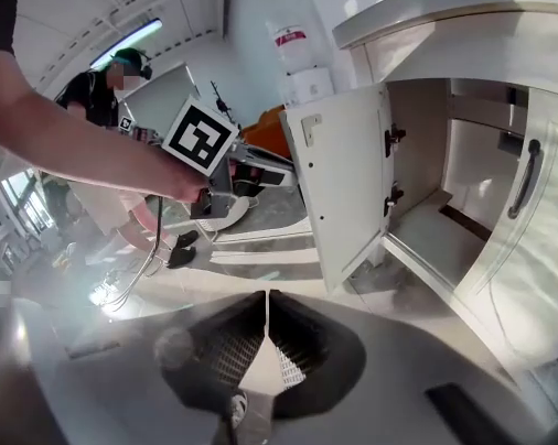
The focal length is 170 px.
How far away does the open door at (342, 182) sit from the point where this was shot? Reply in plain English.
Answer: About 28.3 centimeters from the camera.
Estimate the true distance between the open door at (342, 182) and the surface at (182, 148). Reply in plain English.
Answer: 25.4 centimeters
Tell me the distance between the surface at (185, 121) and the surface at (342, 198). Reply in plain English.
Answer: The distance is about 27.5 centimeters.
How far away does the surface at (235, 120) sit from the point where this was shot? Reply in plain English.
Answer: Approximately 316.6 centimeters.
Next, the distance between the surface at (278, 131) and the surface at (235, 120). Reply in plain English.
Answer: That's roughly 228.1 centimeters.
